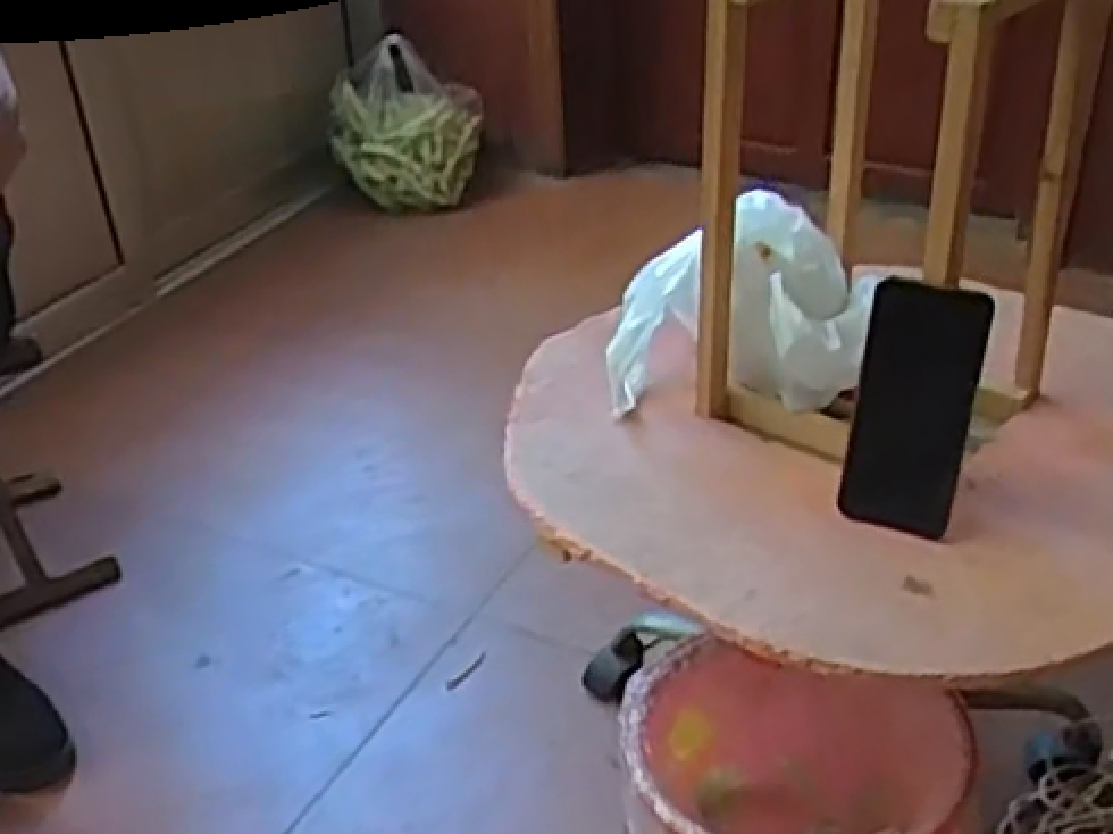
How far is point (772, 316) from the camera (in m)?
0.902
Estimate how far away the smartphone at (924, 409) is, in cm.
82.9
